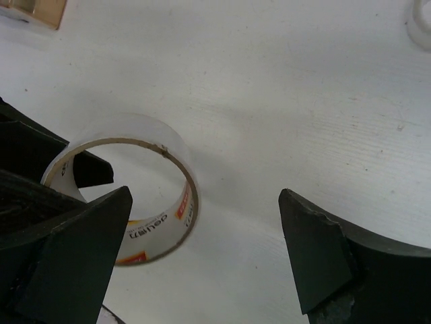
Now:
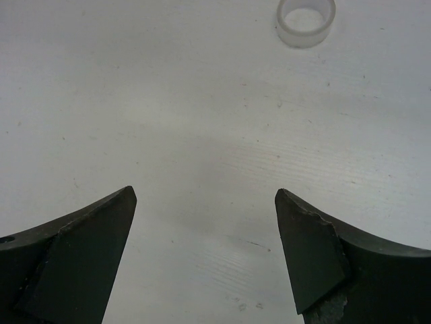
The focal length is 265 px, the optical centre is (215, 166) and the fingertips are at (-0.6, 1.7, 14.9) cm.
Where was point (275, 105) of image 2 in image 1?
[395, 127]
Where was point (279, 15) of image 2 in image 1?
[417, 8]
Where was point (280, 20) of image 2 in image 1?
[418, 16]
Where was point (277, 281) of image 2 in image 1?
out of view
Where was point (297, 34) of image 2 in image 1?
out of view
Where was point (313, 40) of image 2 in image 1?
out of view
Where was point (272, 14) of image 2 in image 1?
[404, 6]
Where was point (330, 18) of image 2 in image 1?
out of view
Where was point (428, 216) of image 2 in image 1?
out of view
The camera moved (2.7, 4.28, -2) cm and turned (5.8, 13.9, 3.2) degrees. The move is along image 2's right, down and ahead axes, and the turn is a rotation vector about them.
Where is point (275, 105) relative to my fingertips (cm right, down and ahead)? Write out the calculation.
In image 1: (395, 127)
Lens distortion: small
Without the rotation = (395, 127) rotated by (-5.8, -13.9, -3.2) degrees = (310, 150)
Disparity in y = 150 - 105 = 45 px
Pixels from centre = 150 - 166 = -16 px
Depth = (focal length * move down - pixels from centre * move ahead) / disparity = (265 * 4.28 - (-16) * (-2)) / 45 = (1134.2 - 32) / 45 = 1102.2 / 45 = 24.5 cm
Right of the camera = (x - centre x) * depth / focal length = (275 - 215) * 24.5 / 265 = 5.5 cm
Down from the camera = (y - centre y) * depth / focal length = (105 - 166) * 24.5 / 265 = -5.6 cm
Offset = (right, down, depth) - fingertips = (5.5, -5.6, 24.5) - (-0.6, 1.7, 14.9) = (6.1, -7.3, 9.6) cm
Is that point where the fingertips would close? no
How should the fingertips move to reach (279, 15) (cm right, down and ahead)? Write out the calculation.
In image 1: (417, 8)
Lens distortion: small
Without the rotation = (417, 8) rotated by (-5.8, -13.9, -3.2) degrees = (316, 52)
Disparity in x = 316 - 279 = 37 px
Pixels from centre = 316 - 215 = 101 px
Depth = (focal length * move right - pixels from centre * move ahead) / disparity = (265 * 2.7 - 101 * (-2)) / 37 = (715.5 - (-202)) / 37 = 917.5 / 37 = 24.8 cm
Right of the camera: about 6.0 cm
Down from the camera: about -14.3 cm
Offset = (right, down, depth) - fingertips = (6.0, -14.3, 24.8) - (-0.6, 1.7, 14.9) = (6.6, -16.0, 9.9) cm
Is that point where the fingertips would close? no
